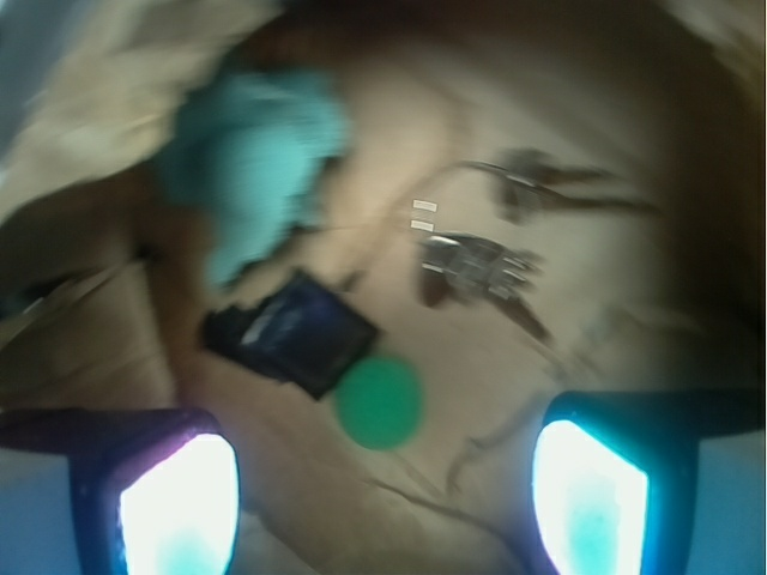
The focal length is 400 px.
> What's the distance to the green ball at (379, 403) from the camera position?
The distance from the camera to the green ball at (379, 403) is 17.2 centimeters.
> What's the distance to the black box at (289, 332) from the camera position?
The distance from the camera to the black box at (289, 332) is 16.7 centimeters.
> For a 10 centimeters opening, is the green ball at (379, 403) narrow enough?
Yes.
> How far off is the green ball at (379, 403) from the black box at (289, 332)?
The distance separating the black box at (289, 332) and the green ball at (379, 403) is roughly 5.0 centimeters.
